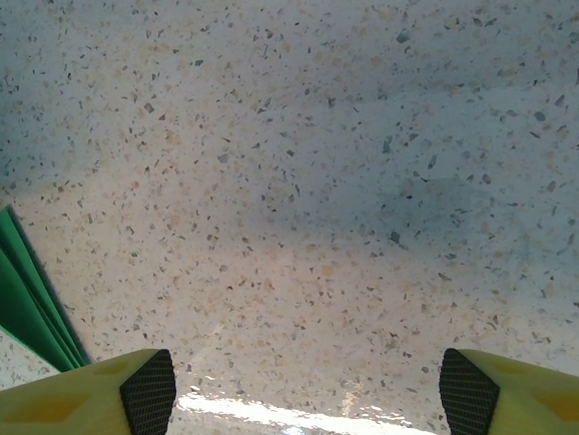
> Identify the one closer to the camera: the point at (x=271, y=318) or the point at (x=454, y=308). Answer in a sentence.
The point at (x=454, y=308) is nearer the lens.
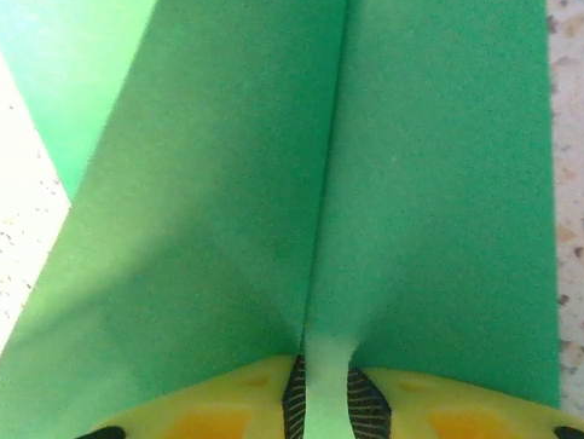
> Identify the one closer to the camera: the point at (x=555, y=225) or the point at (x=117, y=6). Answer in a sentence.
The point at (x=555, y=225) is nearer the lens.
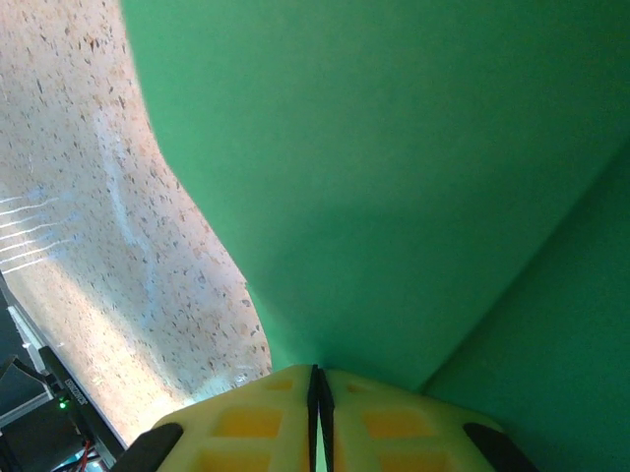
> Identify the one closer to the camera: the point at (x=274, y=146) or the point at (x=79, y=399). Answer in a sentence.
The point at (x=274, y=146) is nearer the lens.
